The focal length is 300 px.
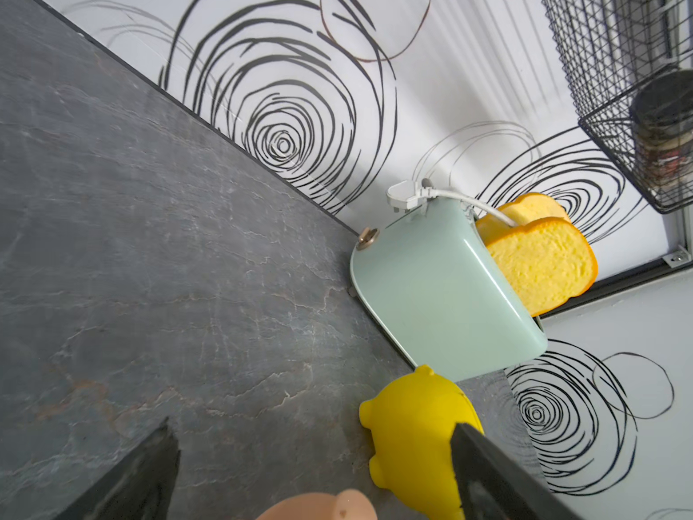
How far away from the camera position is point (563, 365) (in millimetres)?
777

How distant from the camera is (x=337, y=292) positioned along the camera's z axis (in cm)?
39.2

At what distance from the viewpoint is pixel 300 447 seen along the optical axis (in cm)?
24.7

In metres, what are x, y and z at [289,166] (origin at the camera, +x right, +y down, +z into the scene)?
(-0.089, -0.132, 0.448)

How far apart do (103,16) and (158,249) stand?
0.853ft

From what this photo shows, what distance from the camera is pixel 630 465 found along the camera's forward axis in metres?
0.645

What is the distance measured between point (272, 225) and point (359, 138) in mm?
188

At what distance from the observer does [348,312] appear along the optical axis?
1.279 feet

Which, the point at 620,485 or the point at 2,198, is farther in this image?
the point at 620,485

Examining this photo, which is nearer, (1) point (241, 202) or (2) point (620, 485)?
(1) point (241, 202)

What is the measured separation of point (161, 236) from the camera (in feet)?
0.763

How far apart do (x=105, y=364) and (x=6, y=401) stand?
44mm

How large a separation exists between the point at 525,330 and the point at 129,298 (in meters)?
0.397

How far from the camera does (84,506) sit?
56 millimetres

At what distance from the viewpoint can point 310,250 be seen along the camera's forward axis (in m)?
0.390

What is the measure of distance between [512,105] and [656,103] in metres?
0.203

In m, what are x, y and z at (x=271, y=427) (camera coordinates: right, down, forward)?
(-0.062, 0.127, 0.235)

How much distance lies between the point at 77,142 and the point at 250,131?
22.0 centimetres

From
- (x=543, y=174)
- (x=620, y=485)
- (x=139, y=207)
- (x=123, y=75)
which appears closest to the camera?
(x=139, y=207)

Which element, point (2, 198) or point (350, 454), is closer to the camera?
point (2, 198)

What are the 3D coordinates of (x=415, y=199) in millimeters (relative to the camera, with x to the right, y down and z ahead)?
(76, -64, 353)

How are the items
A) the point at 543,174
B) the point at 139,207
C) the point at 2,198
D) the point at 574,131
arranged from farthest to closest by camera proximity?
1. the point at 543,174
2. the point at 574,131
3. the point at 139,207
4. the point at 2,198

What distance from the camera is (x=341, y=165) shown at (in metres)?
0.468
